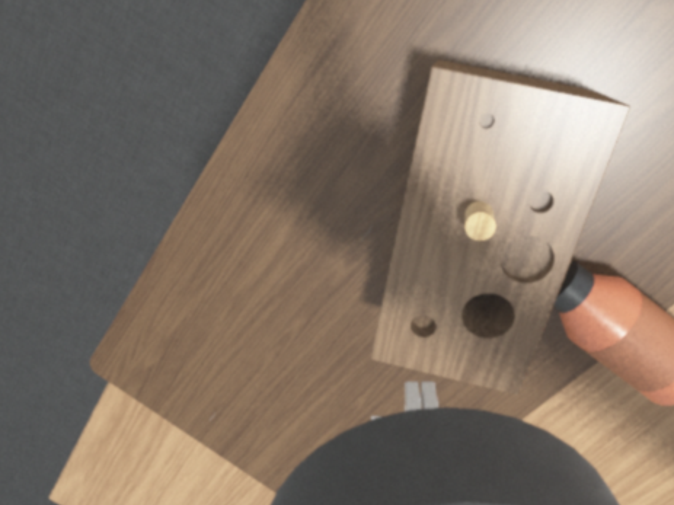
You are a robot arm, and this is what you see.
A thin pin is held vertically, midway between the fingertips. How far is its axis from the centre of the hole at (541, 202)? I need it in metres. 0.065
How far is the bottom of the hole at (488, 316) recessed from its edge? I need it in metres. 0.043
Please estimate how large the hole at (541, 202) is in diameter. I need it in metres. 0.012
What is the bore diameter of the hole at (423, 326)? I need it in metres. 0.015
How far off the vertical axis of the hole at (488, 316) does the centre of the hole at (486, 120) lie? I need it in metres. 0.104
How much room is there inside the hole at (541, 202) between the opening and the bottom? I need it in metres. 0.006
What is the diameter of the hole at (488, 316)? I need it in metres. 0.029
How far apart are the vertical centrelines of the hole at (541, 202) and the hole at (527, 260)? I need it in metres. 0.031
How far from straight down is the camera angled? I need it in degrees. 27
